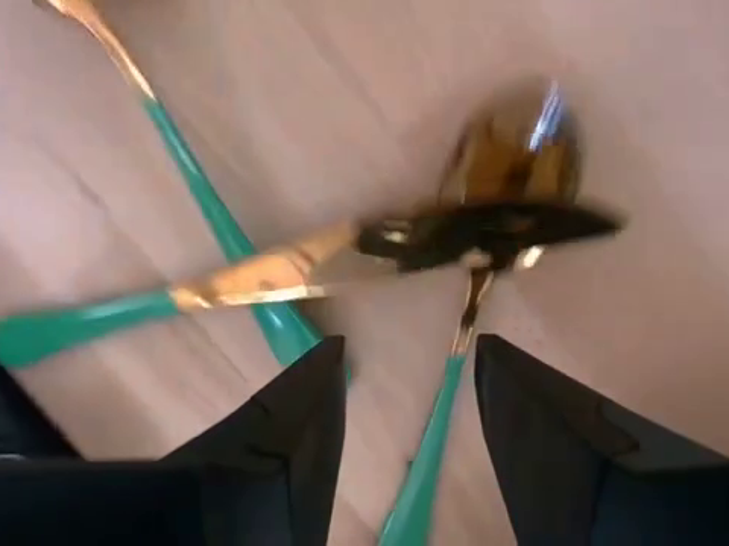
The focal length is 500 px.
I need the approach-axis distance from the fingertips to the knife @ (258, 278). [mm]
44
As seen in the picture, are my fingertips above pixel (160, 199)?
no
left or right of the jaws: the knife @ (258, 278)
left
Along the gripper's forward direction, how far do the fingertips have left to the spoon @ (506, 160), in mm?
28
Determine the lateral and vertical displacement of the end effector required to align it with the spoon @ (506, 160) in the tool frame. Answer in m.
right by 0.023 / up by 0.039
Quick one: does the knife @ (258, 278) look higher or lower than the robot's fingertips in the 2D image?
higher
